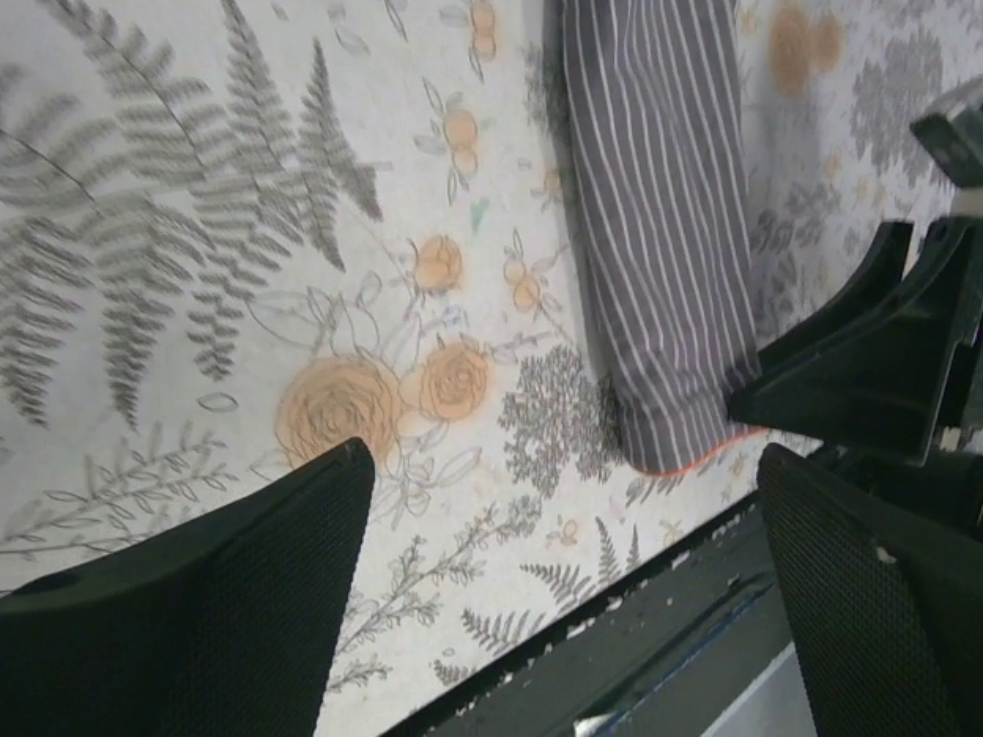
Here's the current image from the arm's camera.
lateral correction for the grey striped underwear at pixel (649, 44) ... 0.030 m right.
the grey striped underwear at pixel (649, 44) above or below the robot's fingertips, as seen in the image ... Above.
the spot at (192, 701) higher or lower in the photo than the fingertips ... Lower.
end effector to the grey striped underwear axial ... 0.177 m.
